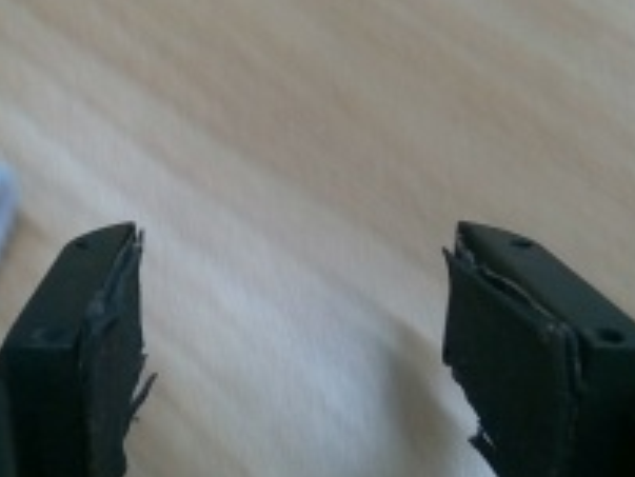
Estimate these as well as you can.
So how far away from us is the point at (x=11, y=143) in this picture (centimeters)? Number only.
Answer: 14.1
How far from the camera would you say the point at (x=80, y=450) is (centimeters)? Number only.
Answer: 6.9
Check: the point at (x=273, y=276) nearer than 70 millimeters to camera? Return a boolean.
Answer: False
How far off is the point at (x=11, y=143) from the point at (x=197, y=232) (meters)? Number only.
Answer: 0.046
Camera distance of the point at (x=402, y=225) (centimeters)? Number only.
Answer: 13.9
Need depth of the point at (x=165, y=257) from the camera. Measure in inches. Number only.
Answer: 5.2
